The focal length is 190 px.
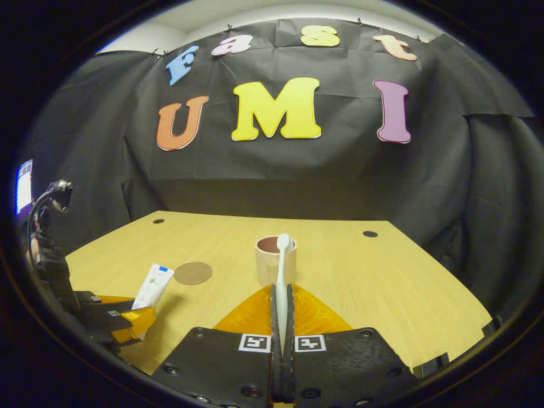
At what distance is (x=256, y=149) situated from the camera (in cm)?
65.1

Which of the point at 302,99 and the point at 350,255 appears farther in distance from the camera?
the point at 302,99

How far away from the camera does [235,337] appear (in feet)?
0.210

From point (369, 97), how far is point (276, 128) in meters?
0.384

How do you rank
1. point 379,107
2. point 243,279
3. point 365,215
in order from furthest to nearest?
point 365,215, point 379,107, point 243,279

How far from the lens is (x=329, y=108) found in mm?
541

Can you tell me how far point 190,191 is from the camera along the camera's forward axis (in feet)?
2.369

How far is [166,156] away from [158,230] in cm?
37.9

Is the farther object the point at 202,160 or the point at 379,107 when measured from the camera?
the point at 202,160

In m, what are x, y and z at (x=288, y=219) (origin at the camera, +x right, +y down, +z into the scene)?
(0.066, 0.067, 0.716)

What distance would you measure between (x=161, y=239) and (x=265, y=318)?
53.4 cm

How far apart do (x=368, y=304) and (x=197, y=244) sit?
458 millimetres

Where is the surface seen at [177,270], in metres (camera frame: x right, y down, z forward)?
(-0.218, 0.167, 0.346)

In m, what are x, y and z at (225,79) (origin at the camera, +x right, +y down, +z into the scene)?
(-0.222, -0.624, 0.594)

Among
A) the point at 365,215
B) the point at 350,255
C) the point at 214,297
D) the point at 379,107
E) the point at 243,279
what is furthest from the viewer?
the point at 365,215

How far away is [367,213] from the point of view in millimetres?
640

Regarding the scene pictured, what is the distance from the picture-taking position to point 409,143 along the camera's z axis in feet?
1.612

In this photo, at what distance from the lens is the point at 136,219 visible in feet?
2.209

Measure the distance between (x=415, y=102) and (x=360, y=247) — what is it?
66.2 cm

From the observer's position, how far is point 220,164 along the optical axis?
0.688 meters

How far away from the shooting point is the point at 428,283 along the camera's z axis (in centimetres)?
24.4

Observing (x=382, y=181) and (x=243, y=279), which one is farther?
(x=382, y=181)

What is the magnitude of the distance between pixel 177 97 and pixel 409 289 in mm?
1136
